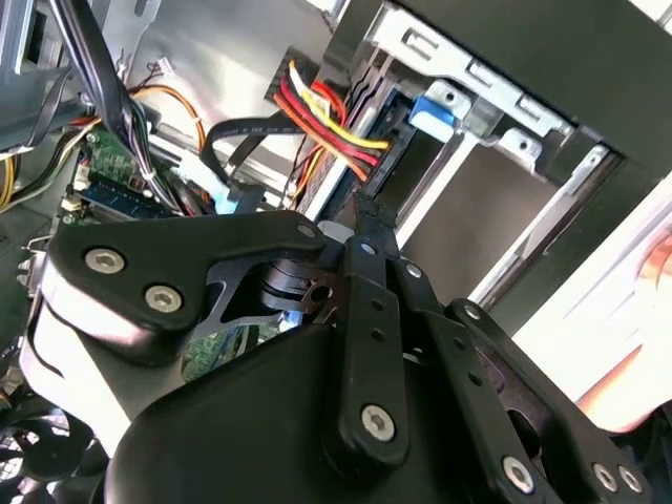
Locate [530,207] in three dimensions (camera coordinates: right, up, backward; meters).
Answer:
(0.095, 0.021, -0.201)

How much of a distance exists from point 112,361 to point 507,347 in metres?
0.091

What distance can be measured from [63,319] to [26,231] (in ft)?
1.000

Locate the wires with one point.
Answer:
(331, 117)

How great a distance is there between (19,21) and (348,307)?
20.3 cm

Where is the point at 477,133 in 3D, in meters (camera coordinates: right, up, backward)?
(0.056, 0.046, -0.163)

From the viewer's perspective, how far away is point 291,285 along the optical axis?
0.364 ft

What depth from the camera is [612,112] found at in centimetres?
14.0

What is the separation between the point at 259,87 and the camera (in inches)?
11.66

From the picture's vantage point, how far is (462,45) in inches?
5.27

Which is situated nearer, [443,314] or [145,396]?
[145,396]

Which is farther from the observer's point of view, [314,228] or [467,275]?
[467,275]

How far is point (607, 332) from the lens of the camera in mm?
410

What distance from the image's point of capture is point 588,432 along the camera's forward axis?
0.290 feet

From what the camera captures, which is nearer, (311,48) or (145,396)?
(145,396)

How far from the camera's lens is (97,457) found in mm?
333

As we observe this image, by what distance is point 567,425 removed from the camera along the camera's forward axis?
88mm

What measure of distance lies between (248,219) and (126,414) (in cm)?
5.4
